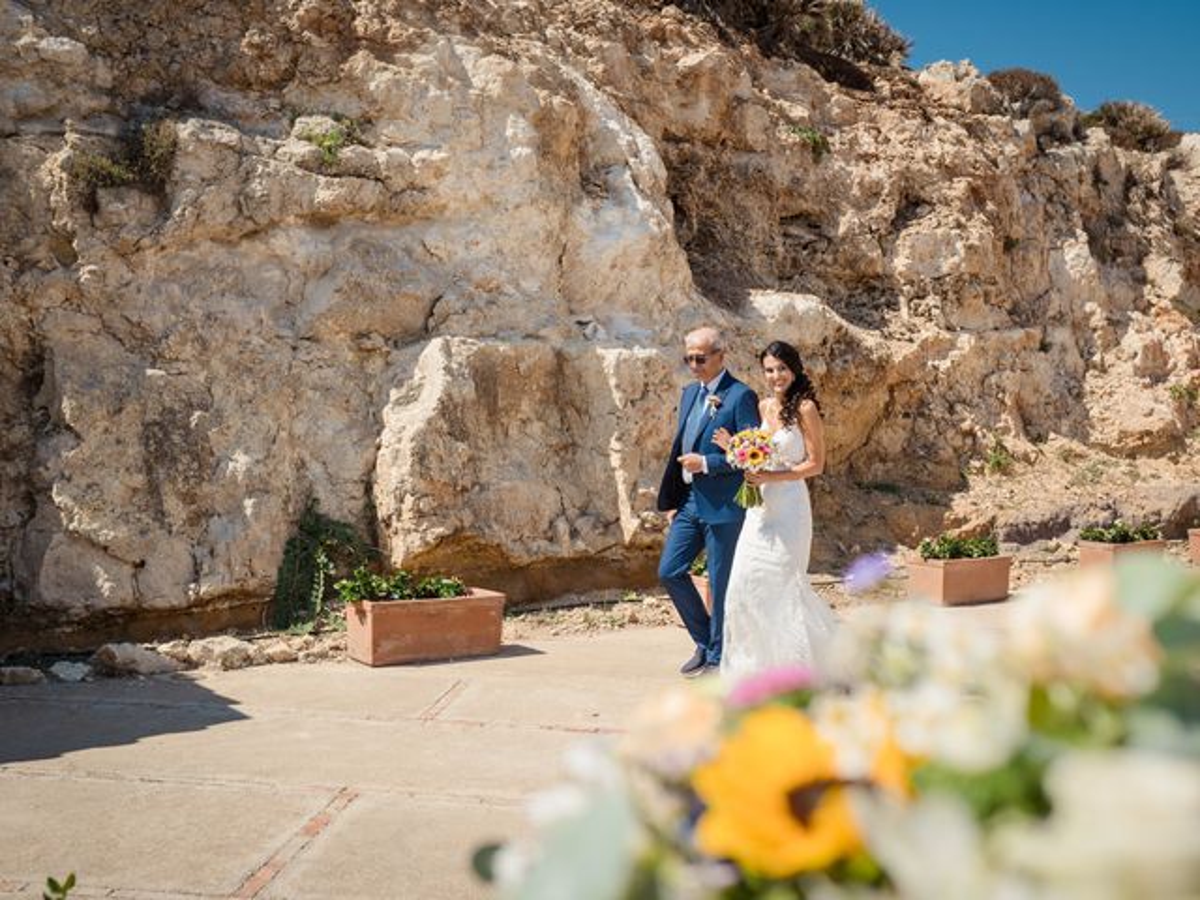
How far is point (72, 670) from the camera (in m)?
6.145
